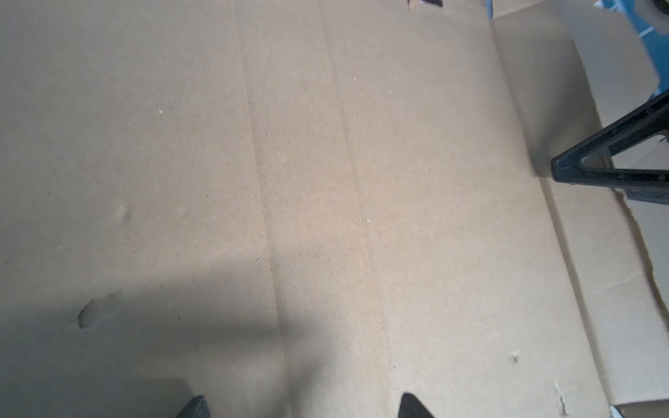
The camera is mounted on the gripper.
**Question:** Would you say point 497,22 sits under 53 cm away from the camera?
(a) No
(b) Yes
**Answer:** b

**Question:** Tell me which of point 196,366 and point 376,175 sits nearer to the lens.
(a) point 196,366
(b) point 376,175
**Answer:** a

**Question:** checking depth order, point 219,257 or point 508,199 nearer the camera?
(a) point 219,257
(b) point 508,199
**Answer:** a

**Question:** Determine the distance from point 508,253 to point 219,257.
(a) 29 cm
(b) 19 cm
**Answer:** b

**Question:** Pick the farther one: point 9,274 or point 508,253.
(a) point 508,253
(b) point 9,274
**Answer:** a

